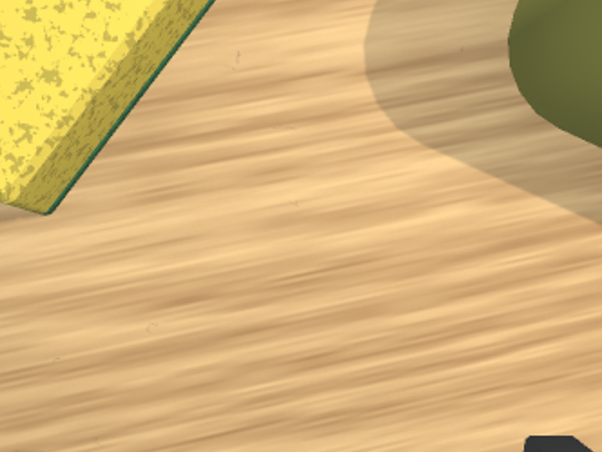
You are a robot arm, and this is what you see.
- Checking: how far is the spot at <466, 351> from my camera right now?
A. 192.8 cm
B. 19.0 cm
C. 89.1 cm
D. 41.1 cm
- B. 19.0 cm
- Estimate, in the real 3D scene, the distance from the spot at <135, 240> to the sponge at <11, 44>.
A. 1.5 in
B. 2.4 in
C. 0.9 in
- B. 2.4 in
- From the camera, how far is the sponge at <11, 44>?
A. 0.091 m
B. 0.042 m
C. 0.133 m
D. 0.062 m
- C. 0.133 m
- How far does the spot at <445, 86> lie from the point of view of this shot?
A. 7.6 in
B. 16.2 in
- A. 7.6 in
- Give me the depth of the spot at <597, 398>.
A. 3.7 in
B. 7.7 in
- B. 7.7 in
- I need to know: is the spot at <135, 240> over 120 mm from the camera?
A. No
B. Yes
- B. Yes
